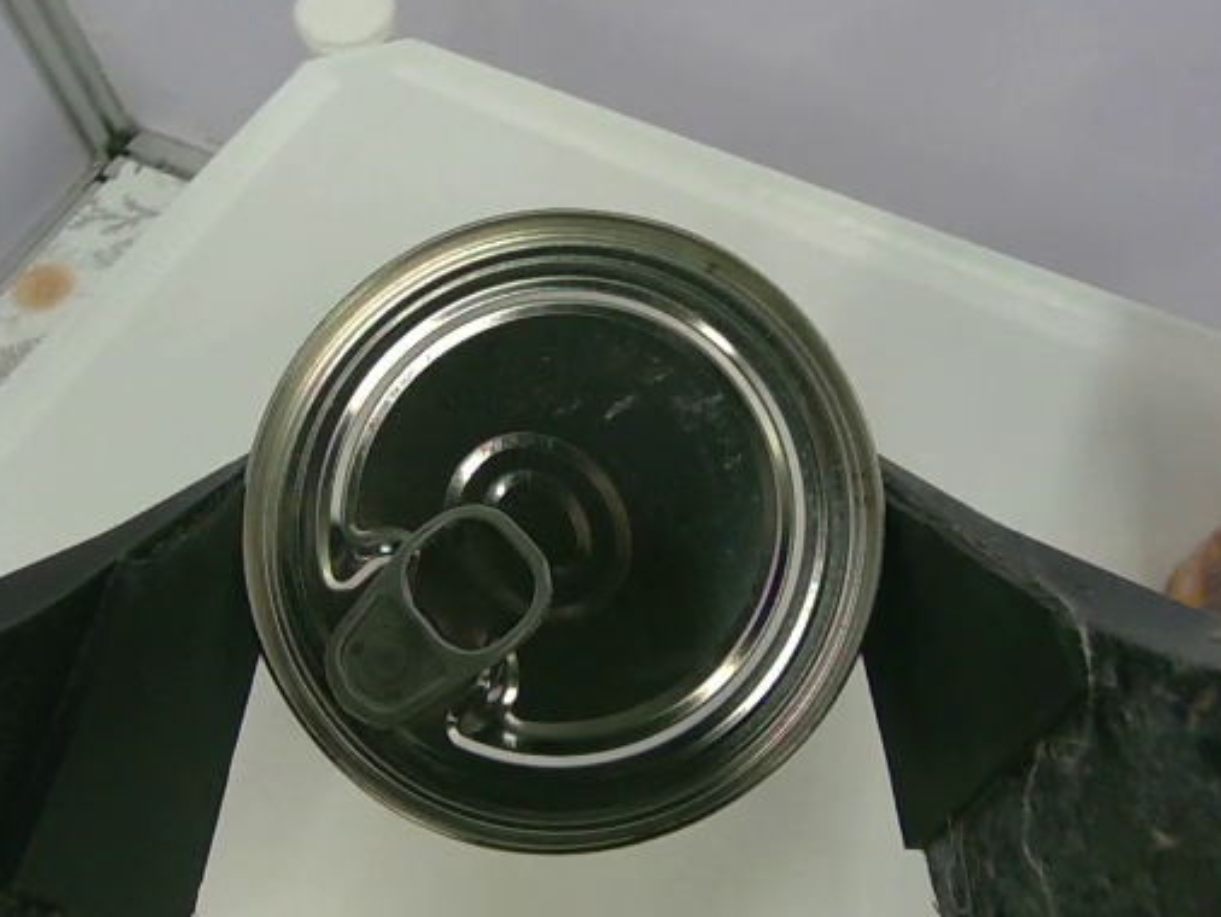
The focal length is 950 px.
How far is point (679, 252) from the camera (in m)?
0.119
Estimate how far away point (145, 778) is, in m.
0.096
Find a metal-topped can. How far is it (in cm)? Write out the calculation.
Position in the image: (565, 507)
Edge pixels: (564, 213), (564, 850)
Apparent size = 850 − 213 = 637 px
Physical size ≈ 7.6 cm
Depth = focal length × physical size / apparent size = 950 × 7.6 / 637 = 11.3 cm
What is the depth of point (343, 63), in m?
0.327
